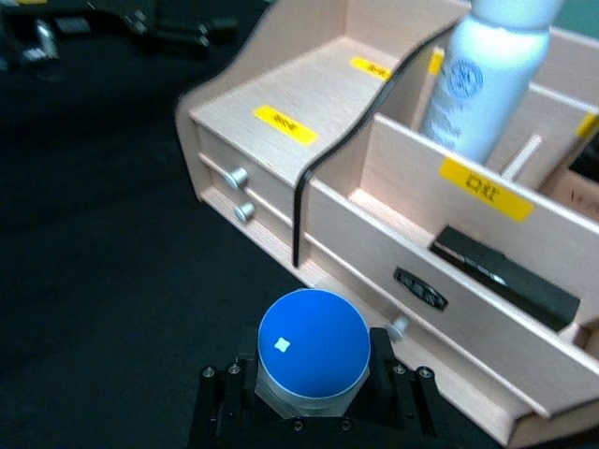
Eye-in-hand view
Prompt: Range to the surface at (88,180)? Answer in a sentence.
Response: I'd estimate 32.6 centimetres.

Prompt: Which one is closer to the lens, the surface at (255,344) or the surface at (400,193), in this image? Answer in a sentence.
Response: The surface at (255,344) is the nearer one.

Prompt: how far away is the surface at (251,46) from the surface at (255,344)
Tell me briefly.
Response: Roughly 21.0 centimetres in a straight line.

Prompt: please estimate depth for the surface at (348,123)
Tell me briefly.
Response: Roughly 24.9 centimetres from the viewpoint.

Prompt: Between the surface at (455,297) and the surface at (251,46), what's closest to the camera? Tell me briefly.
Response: Looks like the surface at (455,297).

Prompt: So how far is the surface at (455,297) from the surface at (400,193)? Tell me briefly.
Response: Looks like 8.5 centimetres.

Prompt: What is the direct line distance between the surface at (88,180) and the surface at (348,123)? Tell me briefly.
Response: roughly 23.6 centimetres

